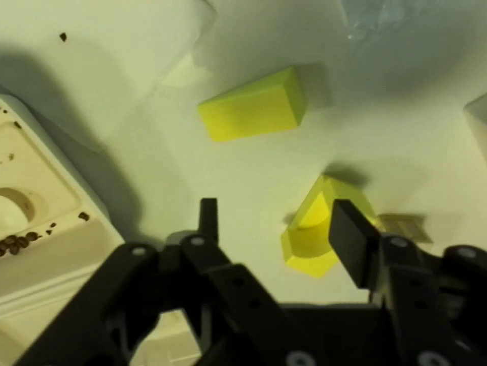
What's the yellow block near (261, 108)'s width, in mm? roughly 30 mm
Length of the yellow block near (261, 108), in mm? roughly 61 mm
